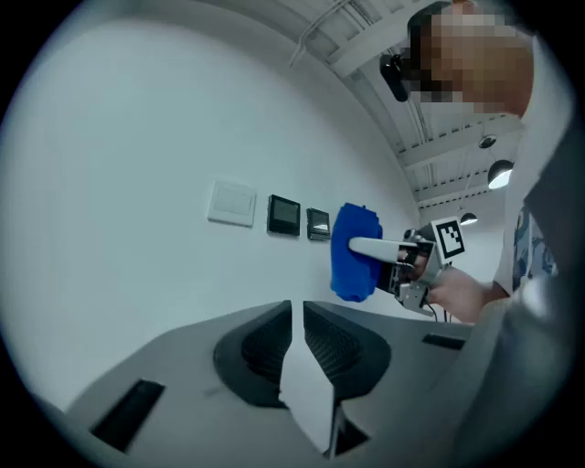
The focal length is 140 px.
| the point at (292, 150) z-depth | 15.6 inches |
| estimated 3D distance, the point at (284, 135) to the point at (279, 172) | 6.2 inches |
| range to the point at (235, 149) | 11.0 inches |
